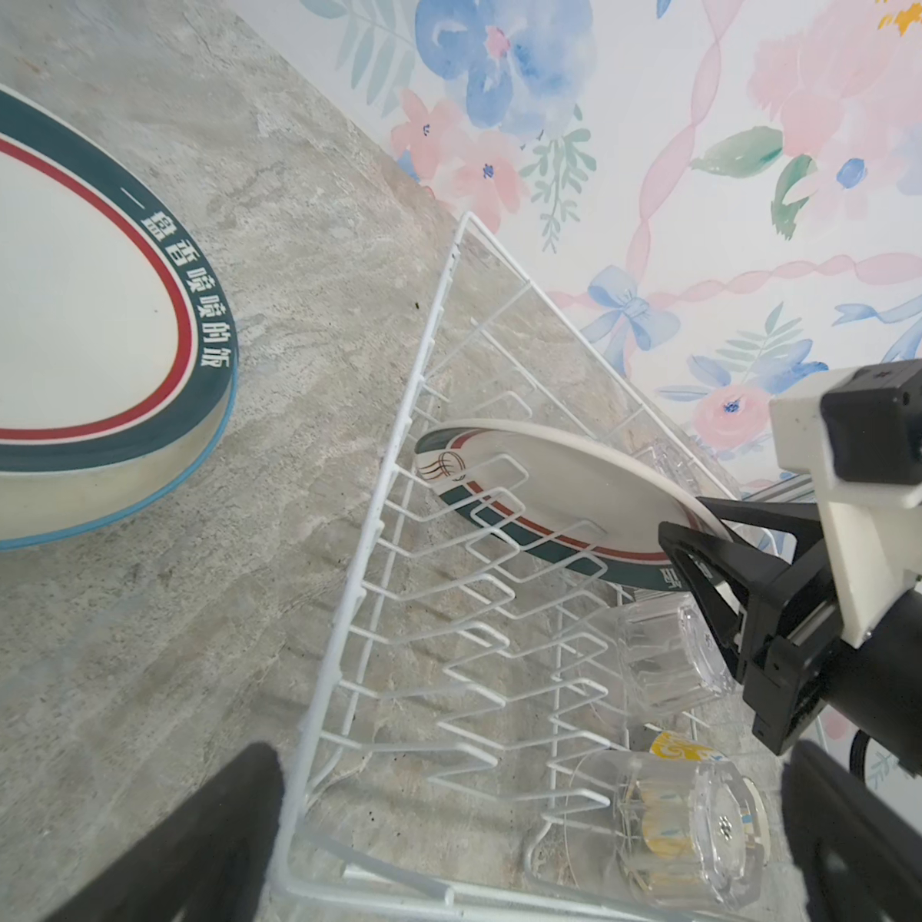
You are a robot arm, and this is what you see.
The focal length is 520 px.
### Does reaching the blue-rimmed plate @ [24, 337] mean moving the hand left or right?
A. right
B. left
B

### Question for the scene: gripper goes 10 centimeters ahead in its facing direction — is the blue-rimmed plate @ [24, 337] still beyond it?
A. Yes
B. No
A

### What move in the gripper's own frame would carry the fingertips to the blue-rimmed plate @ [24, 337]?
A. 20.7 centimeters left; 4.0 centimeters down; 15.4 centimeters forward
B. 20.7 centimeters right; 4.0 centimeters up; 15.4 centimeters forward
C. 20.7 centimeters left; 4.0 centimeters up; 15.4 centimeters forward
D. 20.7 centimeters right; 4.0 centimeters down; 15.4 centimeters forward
C

